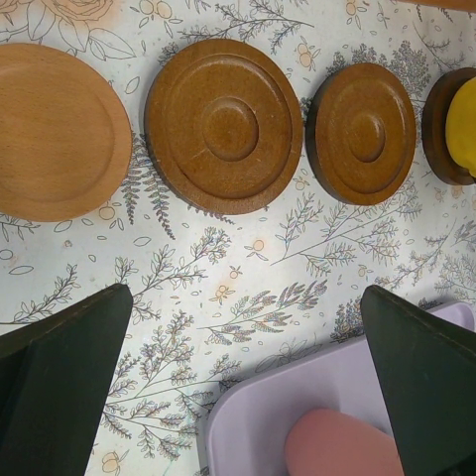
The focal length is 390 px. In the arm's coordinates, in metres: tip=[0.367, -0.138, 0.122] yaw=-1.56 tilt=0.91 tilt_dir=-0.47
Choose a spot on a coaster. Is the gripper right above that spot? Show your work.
Coaster: at (224, 123)
Spot straight below the gripper: (159, 257)
Offset right in the image ≈ 0.042 m
Offset up in the image ≈ 0.085 m
Image right, in the arm's axes = (cos(yaw), sin(yaw)) = (cos(-1.56), sin(-1.56)) = (0.011, -1.000)
Image up, in the arm's axes = (-sin(yaw), cos(yaw)) = (1.000, 0.011)
Move = offset right · image right + offset up · image up = 0.042 · (0.011, -1.000) + 0.085 · (1.000, 0.011) = (0.085, -0.041) m
Target = tip + move = (0.367, -0.138) + (0.085, -0.041) = (0.452, -0.179) m
Distance to move = √(0.085² + (-0.041)²) = 0.094 m
Lined up (within 0.02 m)? 0.094 ≥ 0.02, so no
